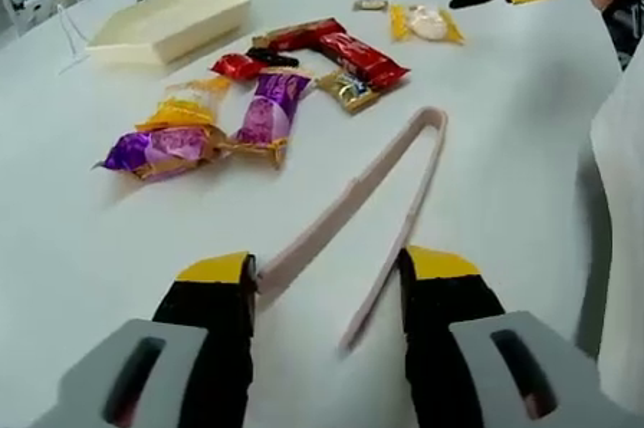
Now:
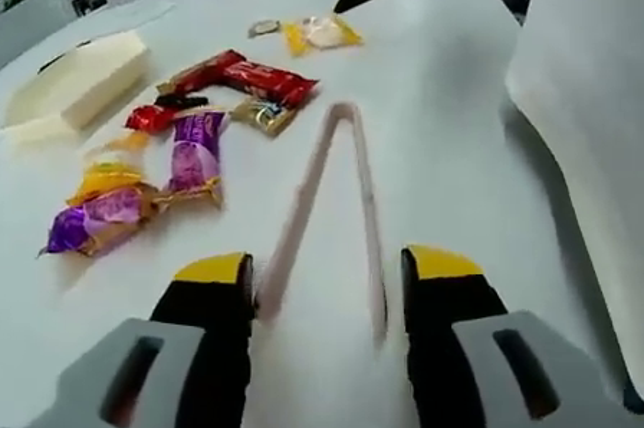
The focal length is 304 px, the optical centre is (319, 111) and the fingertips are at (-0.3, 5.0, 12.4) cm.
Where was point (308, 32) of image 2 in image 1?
[412, 19]
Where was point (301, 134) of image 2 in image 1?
[378, 119]
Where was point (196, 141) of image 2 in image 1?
[274, 100]
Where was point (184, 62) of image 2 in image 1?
[284, 20]
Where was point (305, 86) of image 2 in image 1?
[396, 73]
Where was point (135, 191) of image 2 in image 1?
[203, 132]
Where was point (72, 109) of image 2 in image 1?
[164, 43]
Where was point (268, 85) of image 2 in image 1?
[360, 62]
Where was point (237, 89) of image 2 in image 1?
[330, 59]
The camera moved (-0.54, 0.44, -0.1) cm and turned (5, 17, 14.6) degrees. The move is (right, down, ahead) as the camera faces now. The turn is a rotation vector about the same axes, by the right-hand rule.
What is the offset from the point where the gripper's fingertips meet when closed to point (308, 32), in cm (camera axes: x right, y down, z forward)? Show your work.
In image 1: (412, 19)
Lens distortion: too large to triangulate
Depth ≈ 29.6 cm
Right of the camera ≈ -1.1 cm
Down from the camera ≈ -7.9 cm
Offset = (right, down, depth) − fingertips = (-1.1, -7.9, 29.6) − (-0.3, 5.0, 12.4) = (-0.8, -12.9, 17.2) cm
Between the fingers? no
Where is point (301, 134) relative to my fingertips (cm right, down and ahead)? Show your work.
In image 1: (378, 119)
Lens distortion: too large to triangulate
Depth ≈ 19.6 cm
Right of the camera = (x − centre x) × depth ÷ focal length = (301 − 319) × 19.6 ÷ 304 = -1.2 cm
Down from the camera = (y − centre y) × depth ÷ focal length = (134 − 111) × 19.6 ÷ 304 = 1.5 cm
Offset = (right, down, depth) − fingertips = (-1.2, 1.5, 19.6) − (-0.3, 5.0, 12.4) = (-0.9, -3.5, 7.2) cm
Between the fingers? no
